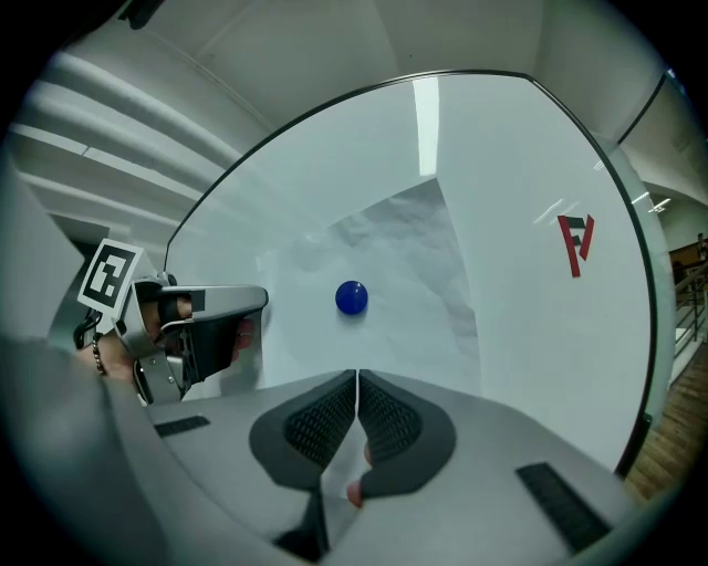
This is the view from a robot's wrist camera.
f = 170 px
the spot at (395,142) camera distance: 15cm
nearer to lens (the spot at (402,373) / the spot at (351,272)): The spot at (402,373)
the spot at (510,266)/the spot at (422,146) closer to camera: The spot at (510,266)
the spot at (409,244) distance to camera: 14cm
the spot at (360,338) observed depth: 14cm
distance from the spot at (409,244) to the spot at (395,142): 13cm
